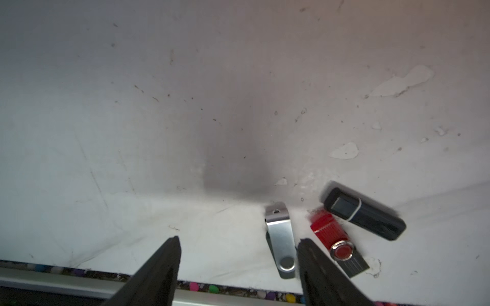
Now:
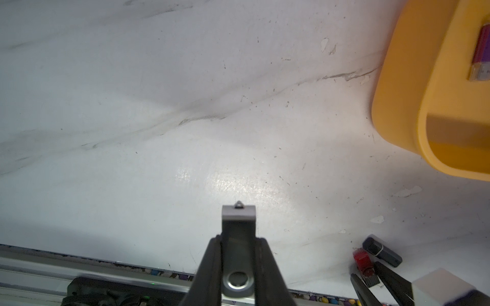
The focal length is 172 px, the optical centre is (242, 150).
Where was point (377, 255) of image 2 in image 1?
[352, 220]
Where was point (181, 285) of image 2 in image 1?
[58, 284]
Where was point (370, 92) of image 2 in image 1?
out of view
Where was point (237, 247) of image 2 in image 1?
on the gripper
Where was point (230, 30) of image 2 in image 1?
out of view
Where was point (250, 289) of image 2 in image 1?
on the gripper
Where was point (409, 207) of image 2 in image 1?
[410, 118]
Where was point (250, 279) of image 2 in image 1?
on the gripper
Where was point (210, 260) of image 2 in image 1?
on the gripper
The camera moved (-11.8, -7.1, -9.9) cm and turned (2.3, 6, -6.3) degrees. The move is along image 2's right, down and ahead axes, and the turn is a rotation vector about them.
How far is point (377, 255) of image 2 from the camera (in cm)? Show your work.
Same point in image 1: (352, 220)
Lens distortion: small, but non-square pixels can throw off triangulation
Depth ~ 22.4 cm
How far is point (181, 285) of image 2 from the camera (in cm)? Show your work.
Same point in image 1: (58, 284)
Lens distortion: small, but non-square pixels can throw off triangulation
Depth ~ 23.8 cm
